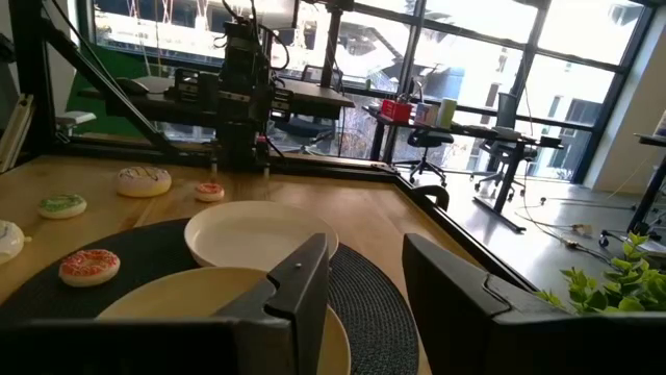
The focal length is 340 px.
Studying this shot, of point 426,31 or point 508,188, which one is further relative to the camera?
point 426,31

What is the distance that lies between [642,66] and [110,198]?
565.4 centimetres

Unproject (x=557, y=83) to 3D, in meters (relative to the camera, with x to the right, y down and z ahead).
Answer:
(2.770, -1.323, 4.235)

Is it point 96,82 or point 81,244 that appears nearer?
point 81,244

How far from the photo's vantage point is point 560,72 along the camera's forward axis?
13.720 feet

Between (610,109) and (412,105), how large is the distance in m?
3.523

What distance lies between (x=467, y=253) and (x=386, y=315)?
0.240 meters

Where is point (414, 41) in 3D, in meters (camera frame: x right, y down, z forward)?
(0.817, -1.589, 3.629)

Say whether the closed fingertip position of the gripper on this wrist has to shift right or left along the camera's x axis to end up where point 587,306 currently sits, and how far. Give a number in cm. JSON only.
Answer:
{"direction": "right", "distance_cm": 16.7}

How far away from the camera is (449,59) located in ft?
12.495

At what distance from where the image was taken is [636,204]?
439.7cm

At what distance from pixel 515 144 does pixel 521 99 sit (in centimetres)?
133.7

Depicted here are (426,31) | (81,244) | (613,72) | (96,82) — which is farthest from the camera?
(613,72)

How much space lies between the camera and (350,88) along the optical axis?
143.90 inches

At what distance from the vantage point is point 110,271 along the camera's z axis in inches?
13.33

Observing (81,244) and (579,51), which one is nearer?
(81,244)

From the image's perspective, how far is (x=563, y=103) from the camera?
4.356 meters

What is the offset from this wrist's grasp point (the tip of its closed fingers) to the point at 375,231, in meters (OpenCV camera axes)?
(0.050, 0.055, 0.457)

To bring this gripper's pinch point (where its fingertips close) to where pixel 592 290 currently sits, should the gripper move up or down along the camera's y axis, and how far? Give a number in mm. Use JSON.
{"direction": "down", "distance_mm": 57}

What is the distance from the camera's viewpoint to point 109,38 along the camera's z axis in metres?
3.086

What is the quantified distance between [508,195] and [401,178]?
3.329 metres

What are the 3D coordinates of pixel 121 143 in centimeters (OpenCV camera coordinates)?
(-46.5, -9.6, 71.2)

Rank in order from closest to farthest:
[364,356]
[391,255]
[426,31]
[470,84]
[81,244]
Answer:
[364,356] → [81,244] → [391,255] → [426,31] → [470,84]

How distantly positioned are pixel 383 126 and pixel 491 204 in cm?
161.6

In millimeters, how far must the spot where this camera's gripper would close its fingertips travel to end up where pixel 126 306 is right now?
266

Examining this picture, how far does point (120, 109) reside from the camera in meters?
0.658

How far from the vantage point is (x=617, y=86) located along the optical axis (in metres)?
4.363
